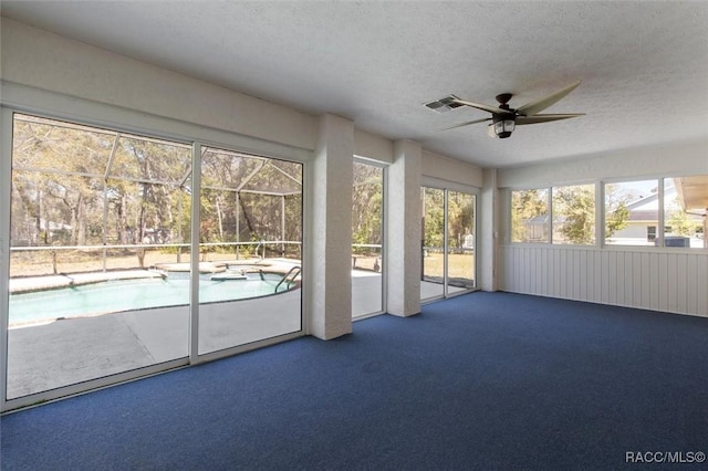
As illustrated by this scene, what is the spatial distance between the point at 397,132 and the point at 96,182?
12.0 ft

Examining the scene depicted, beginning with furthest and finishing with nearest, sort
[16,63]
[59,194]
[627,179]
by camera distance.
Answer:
[627,179], [59,194], [16,63]

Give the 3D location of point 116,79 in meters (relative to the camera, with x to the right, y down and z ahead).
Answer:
(-1.85, -1.22, 2.62)

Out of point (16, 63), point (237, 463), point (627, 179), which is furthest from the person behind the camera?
point (627, 179)

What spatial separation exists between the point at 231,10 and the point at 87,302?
4701 mm

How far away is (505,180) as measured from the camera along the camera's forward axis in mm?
6980

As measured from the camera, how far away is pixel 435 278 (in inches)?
244

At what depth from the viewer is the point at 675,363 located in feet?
10.6

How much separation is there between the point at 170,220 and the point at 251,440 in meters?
2.74

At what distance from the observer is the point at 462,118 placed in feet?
13.1

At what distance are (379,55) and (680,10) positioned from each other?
1841 millimetres

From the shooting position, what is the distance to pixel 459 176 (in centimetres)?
633

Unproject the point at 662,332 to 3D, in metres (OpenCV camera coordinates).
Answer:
(3.88, 1.22, 4.23)

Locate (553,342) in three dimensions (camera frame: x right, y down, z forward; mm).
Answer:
(2283, 1220, 3842)

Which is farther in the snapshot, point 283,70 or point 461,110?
point 461,110

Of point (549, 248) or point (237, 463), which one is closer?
point (237, 463)

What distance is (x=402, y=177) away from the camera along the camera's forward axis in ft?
16.1

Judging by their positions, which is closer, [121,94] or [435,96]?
[121,94]

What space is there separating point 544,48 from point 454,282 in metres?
4.70

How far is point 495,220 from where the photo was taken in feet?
22.9

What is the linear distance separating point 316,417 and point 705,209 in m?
6.40

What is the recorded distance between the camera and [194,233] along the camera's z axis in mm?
3207

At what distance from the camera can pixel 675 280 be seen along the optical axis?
521 centimetres
